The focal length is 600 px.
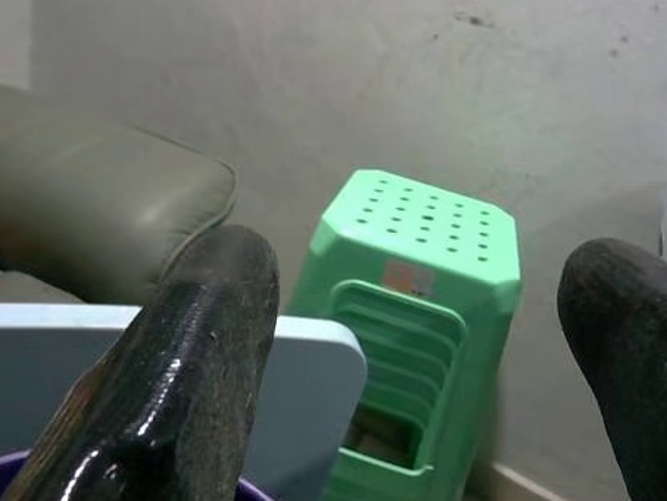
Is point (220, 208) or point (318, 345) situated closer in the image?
point (318, 345)

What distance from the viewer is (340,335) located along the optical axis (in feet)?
1.484

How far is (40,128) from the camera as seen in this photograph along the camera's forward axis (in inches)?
34.76

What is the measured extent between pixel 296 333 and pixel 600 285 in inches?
14.23

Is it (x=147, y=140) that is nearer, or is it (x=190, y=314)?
(x=190, y=314)

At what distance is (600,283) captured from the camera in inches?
3.42

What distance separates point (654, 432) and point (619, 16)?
883 mm

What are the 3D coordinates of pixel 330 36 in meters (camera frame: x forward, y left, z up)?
(0.984, 0.004, 0.360)

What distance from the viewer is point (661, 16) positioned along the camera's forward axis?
776mm

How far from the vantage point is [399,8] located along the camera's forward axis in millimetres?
917

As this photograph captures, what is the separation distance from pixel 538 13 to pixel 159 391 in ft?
2.981

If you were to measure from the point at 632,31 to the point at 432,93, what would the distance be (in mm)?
306

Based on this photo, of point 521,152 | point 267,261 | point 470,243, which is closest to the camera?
point 267,261

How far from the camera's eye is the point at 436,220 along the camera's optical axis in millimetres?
790

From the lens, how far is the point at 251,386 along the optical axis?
3.33 inches

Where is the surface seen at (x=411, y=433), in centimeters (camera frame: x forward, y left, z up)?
(80.8, -10.6, -24.4)

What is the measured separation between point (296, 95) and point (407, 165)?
23.7 centimetres

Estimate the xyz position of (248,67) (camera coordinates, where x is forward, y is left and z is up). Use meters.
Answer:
(1.079, 0.154, 0.333)

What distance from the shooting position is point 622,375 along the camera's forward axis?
0.079m

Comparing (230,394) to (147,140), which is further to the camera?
(147,140)

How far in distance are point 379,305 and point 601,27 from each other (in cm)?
51.1

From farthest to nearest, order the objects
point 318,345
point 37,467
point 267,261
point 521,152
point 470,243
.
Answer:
point 521,152 → point 470,243 → point 318,345 → point 267,261 → point 37,467

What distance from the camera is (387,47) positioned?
0.946m
